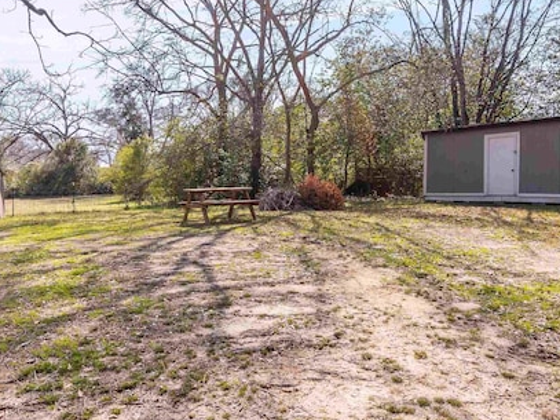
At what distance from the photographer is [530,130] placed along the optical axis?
12301mm

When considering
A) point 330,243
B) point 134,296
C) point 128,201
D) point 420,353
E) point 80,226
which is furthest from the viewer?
point 128,201

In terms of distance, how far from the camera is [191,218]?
9.99m

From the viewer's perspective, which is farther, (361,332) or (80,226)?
(80,226)

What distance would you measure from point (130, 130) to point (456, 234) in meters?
24.5

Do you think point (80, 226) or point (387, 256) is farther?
point (80, 226)

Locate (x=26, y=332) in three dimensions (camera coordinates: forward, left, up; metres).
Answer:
(3.02, 1.59, -0.76)

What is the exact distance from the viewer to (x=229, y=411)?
2.11m

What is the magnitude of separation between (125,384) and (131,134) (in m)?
27.5

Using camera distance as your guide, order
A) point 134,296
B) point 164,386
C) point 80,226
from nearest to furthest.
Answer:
1. point 164,386
2. point 134,296
3. point 80,226

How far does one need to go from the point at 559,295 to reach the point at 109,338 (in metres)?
3.34

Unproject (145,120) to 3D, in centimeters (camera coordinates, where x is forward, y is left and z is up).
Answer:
(2947, 842, 559)

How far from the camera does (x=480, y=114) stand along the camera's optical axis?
61.9 feet

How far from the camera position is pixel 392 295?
12.8 feet

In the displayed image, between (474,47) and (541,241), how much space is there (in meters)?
14.5

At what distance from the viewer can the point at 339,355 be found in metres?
2.69

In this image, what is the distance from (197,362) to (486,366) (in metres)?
1.49

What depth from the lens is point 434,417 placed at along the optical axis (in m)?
2.07

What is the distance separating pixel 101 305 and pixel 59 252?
2.62 metres

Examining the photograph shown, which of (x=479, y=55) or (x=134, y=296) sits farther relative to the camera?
(x=479, y=55)

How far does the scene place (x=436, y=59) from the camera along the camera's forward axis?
15847mm

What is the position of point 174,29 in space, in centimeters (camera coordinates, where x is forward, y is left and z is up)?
(1450, 329, 559)

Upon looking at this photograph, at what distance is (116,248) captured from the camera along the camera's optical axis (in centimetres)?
609
